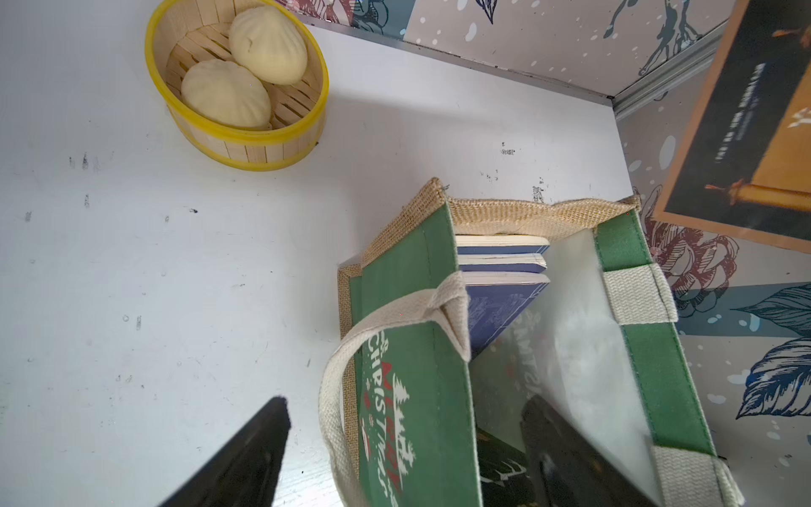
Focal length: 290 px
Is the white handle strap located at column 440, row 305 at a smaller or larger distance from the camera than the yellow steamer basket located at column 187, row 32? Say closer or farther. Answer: Closer.
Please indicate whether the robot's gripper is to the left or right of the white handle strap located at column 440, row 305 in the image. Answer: Left.
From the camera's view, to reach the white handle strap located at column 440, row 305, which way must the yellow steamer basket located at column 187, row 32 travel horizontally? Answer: Right.
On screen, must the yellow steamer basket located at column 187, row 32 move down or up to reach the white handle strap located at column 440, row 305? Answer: Down.
